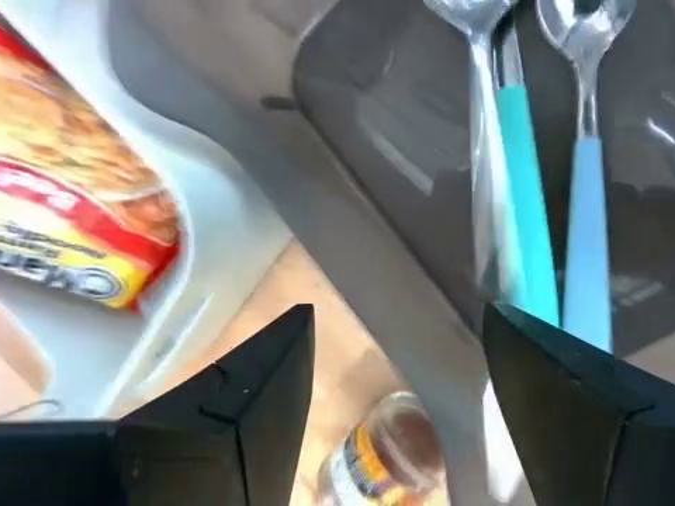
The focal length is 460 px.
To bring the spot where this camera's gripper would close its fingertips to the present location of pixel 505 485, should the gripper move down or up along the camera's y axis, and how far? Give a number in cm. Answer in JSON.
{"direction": "down", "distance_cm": 8.1}

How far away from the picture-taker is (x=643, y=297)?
15.4 centimetres

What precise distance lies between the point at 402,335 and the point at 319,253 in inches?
2.05

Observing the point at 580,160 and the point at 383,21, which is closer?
the point at 580,160

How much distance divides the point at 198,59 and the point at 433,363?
174 mm

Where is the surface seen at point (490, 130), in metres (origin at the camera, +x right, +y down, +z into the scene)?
(0.053, -0.042, 0.155)

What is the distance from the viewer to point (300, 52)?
7.55 inches

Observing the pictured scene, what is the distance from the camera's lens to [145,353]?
0.154 meters

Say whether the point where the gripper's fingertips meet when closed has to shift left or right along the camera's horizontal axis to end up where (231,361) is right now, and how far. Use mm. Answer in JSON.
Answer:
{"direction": "left", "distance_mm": 34}

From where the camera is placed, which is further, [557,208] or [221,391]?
[557,208]

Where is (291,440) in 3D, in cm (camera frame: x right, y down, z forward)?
(-0.8, 3.5, 8.6)

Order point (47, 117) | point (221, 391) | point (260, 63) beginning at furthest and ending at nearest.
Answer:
1. point (260, 63)
2. point (47, 117)
3. point (221, 391)

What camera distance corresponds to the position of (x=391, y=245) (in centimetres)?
19.3

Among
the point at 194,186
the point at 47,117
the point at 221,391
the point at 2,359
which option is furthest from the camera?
the point at 2,359

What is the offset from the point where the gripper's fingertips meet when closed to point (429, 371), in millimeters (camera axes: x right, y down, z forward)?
(23, 34, 90)

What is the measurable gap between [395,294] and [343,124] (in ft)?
0.247

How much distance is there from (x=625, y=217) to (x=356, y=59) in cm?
11.6

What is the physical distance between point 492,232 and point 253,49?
0.425 ft

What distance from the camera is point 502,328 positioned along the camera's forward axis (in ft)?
0.301

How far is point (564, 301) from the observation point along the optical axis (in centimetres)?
14.8

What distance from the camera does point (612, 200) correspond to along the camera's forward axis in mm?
152

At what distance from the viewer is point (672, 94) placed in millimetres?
138

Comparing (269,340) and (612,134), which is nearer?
(269,340)

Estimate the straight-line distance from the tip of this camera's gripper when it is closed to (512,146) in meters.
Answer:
0.080

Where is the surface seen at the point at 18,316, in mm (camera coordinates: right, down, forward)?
(-148, 30, 221)

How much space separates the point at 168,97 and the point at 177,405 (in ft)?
0.649

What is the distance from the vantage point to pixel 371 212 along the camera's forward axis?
19.4 cm
